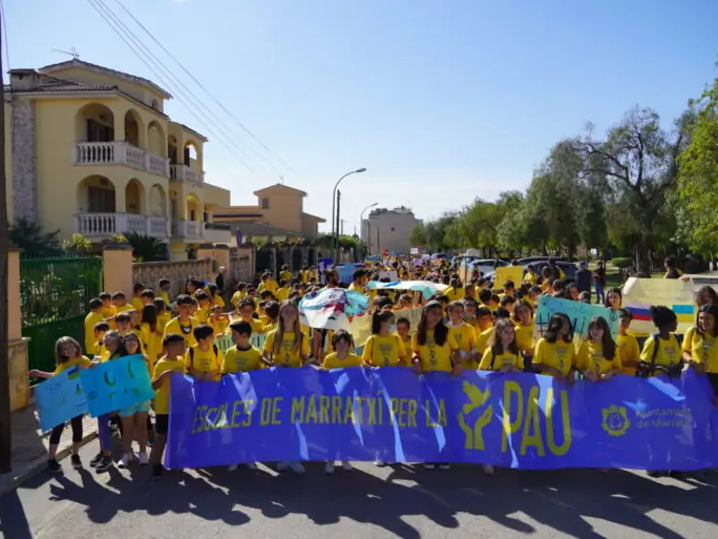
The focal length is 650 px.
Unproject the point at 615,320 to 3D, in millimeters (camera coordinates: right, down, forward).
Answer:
(3329, 667, 8375)

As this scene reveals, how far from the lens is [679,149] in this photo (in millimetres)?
33418

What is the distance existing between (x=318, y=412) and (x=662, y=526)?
310cm

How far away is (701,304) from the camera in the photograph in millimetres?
6982

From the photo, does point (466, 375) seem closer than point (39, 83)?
Yes

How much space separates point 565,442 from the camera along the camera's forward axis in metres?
5.99

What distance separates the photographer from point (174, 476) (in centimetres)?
633

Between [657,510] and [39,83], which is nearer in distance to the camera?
[657,510]

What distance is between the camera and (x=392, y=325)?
24.6 feet

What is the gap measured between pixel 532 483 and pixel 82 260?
32.0 feet

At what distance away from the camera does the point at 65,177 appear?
84.8 ft

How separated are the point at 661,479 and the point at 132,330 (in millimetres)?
6116

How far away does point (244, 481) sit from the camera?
6.17m

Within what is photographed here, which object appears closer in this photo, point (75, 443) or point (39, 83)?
point (75, 443)

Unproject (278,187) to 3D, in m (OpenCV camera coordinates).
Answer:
(-7.97, -8.14, 65.03)

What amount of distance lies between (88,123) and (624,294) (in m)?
23.6

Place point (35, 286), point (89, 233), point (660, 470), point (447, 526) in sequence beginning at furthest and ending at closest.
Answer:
point (89, 233)
point (35, 286)
point (660, 470)
point (447, 526)

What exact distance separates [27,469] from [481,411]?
14.8 feet

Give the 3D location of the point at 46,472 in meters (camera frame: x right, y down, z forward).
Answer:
(-3.16, 2.05, 6.69)

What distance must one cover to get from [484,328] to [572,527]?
3.39 m

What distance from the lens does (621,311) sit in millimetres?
7247

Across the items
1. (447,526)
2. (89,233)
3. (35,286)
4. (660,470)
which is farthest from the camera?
(89,233)

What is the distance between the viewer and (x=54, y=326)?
442 inches
